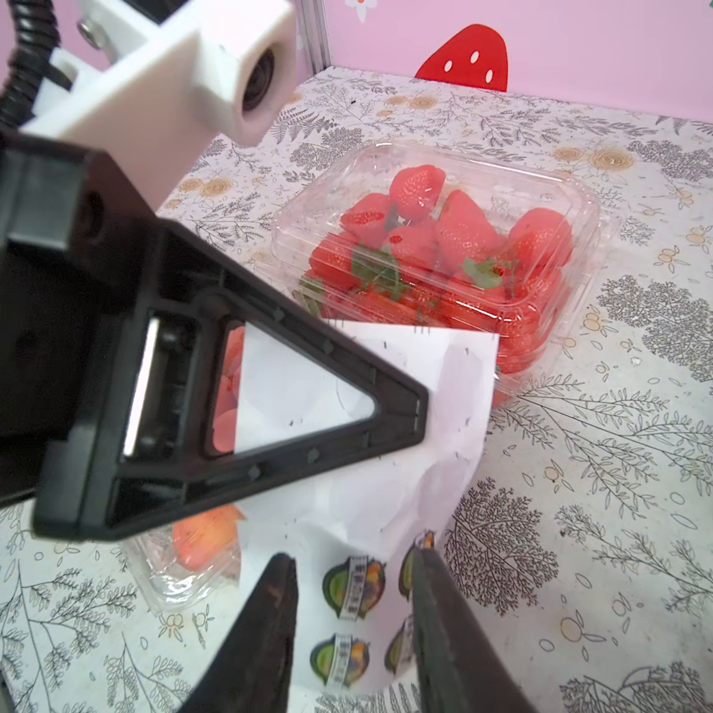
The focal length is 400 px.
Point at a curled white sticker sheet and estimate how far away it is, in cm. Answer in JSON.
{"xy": [348, 521], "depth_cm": 10.4}
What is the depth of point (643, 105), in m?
0.483
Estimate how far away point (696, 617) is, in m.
0.186
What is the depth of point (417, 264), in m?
0.272
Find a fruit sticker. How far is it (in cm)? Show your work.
Location: (356, 580)
Endpoints: (322, 588), (384, 588)
Apparent size = 384 − 322 = 62 px
Physical size ≈ 1.6 cm
Depth = focal length × physical size ÷ apparent size = 400 × 1.6 ÷ 62 = 10.3 cm
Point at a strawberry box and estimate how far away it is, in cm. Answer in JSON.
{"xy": [423, 236], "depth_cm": 28.1}
